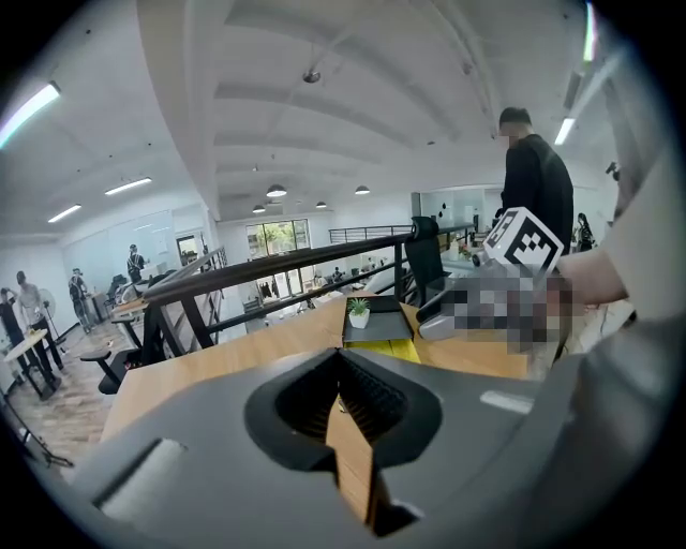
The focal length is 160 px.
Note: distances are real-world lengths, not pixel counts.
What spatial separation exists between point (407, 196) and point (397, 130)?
2610 mm

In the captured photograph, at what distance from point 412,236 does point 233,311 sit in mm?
2677

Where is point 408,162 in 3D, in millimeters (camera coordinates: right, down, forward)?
(2509, -4032, 5043)

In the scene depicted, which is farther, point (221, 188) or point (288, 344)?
point (221, 188)

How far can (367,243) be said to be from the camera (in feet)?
3.505

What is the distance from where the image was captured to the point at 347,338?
1.494 ft

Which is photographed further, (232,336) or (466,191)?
(466,191)

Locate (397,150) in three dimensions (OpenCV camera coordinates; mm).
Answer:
(1971, -4241, 4720)

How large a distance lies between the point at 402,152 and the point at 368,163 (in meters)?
1.352

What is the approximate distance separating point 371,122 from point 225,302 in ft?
16.669

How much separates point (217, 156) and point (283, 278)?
578.1 cm

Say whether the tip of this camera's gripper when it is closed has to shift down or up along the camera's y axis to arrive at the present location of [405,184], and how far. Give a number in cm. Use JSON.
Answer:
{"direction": "up", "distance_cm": 339.3}

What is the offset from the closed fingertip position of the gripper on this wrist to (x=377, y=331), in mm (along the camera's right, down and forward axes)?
(105, 130, 362)

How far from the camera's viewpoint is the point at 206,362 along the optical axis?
1.391ft

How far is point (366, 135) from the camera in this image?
3.746 metres

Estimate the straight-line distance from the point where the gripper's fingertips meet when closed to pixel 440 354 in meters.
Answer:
0.463

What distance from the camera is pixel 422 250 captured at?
114.0 cm

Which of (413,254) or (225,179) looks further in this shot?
(225,179)

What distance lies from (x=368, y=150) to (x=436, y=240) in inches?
201.42

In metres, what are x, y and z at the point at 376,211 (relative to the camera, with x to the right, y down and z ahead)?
(1.519, -2.536, 6.508)

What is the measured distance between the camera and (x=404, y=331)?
1.511ft

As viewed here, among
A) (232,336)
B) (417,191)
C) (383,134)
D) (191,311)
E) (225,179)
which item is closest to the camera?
(191,311)

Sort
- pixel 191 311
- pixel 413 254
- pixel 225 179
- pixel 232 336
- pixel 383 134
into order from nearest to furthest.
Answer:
pixel 191 311, pixel 413 254, pixel 232 336, pixel 383 134, pixel 225 179

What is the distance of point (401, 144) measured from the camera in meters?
4.243

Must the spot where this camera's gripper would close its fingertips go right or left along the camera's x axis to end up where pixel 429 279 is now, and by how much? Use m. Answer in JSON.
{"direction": "right", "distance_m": 0.661}

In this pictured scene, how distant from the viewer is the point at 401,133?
3.639m

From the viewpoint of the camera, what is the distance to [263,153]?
12.134ft
